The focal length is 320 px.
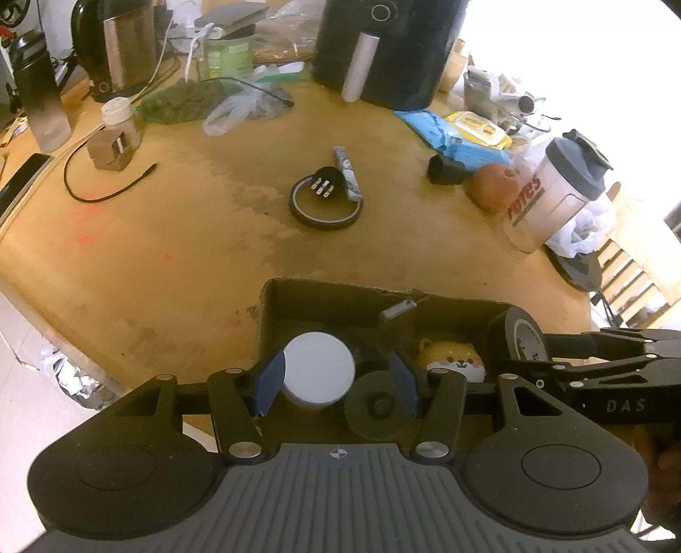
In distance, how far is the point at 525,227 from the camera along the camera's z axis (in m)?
0.364

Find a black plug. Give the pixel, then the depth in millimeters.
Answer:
(326,183), 367 millimeters

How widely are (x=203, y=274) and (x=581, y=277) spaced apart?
54.8 centimetres

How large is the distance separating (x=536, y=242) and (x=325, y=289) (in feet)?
1.034

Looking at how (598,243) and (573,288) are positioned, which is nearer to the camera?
(598,243)

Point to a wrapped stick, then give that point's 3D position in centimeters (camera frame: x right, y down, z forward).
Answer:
[348, 179], at (1.3, -13.0, 37.7)

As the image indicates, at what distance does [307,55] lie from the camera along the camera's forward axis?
22.29 inches

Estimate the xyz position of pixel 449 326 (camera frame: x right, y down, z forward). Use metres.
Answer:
(0.111, 0.042, 0.299)

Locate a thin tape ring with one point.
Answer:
(327, 209)

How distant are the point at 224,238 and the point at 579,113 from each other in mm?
813

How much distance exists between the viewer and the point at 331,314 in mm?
279

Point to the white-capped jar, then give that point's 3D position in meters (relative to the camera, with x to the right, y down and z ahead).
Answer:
(319,368), at (-0.012, 0.058, 0.213)

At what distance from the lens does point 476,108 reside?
20.72 inches

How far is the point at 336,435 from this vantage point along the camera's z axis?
25.0cm

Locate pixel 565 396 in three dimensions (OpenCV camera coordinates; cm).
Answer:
(11.2, 5.6, 11.9)

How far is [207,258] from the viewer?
31.1 cm

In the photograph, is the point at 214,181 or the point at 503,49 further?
the point at 503,49

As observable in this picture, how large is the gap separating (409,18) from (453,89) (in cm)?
34.9

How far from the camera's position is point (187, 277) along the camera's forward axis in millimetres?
296

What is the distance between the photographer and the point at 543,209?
0.328 meters

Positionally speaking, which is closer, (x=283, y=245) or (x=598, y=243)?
(x=283, y=245)
